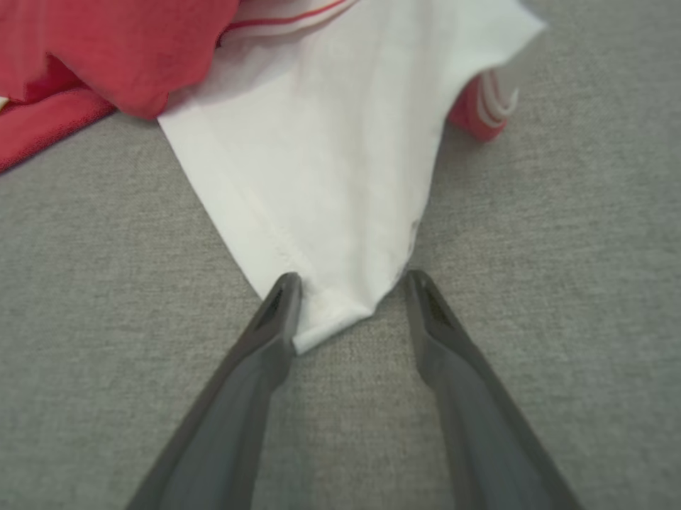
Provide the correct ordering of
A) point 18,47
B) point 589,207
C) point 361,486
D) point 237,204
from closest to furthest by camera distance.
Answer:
point 361,486 < point 589,207 < point 237,204 < point 18,47

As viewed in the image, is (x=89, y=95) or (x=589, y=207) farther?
(x=89, y=95)

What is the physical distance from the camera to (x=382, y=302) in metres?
0.095

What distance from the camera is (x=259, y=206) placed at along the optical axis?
0.117m

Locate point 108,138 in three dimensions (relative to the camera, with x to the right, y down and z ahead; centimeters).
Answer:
(-9.9, -5.0, 14.7)

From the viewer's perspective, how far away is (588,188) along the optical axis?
98mm

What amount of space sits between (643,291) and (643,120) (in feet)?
0.198

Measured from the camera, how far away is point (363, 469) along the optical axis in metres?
0.076

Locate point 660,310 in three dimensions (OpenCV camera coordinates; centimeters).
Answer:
(7.5, 1.3, 8.0)

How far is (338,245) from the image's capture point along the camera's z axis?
105 mm

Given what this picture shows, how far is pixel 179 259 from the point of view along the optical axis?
10.9 centimetres

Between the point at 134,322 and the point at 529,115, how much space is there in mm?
140

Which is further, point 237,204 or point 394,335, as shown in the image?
point 237,204

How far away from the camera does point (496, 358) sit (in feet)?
0.267

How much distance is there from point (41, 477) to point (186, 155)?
10.6 cm

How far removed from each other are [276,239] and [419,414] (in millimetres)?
64

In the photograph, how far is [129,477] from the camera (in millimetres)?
84

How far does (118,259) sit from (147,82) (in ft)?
0.230

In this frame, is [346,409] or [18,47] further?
[18,47]

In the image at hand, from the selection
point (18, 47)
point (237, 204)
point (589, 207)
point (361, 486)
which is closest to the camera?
point (361, 486)

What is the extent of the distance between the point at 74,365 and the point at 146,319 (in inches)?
0.96

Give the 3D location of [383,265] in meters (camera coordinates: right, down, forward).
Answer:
(0.012, 0.003, 0.096)

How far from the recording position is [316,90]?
5.09 inches
